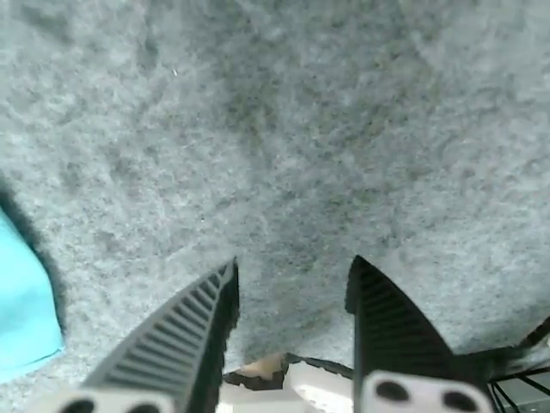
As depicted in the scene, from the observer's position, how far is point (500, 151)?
144mm

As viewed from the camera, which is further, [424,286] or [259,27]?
[424,286]

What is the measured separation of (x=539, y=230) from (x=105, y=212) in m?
0.186

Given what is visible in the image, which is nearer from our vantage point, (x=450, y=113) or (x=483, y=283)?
(x=450, y=113)

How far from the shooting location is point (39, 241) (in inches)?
6.34

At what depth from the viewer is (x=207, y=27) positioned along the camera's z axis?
0.111 meters

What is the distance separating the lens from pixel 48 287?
167 millimetres

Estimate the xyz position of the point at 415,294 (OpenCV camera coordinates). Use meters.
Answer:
(0.073, 0.045, 0.202)

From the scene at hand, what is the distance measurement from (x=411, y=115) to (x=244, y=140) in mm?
58

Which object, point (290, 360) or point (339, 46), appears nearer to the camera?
point (339, 46)

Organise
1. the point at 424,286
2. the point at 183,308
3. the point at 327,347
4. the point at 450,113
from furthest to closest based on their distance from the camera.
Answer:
the point at 327,347, the point at 424,286, the point at 450,113, the point at 183,308

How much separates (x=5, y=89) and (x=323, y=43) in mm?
98

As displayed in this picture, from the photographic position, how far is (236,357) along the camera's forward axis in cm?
23.0

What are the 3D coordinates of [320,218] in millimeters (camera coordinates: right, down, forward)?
(20, 5, 162)

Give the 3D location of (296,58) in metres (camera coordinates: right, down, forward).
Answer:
(0.007, -0.045, 0.118)

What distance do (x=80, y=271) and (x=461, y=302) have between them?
0.191 metres

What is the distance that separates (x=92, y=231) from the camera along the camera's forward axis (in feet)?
0.523

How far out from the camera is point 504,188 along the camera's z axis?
156mm

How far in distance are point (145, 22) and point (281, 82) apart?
42 millimetres

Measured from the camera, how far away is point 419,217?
16.4 cm

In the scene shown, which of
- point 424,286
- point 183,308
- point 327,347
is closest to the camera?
point 183,308

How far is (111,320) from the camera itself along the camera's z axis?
0.656 ft

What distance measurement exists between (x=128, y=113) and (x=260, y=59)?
46mm
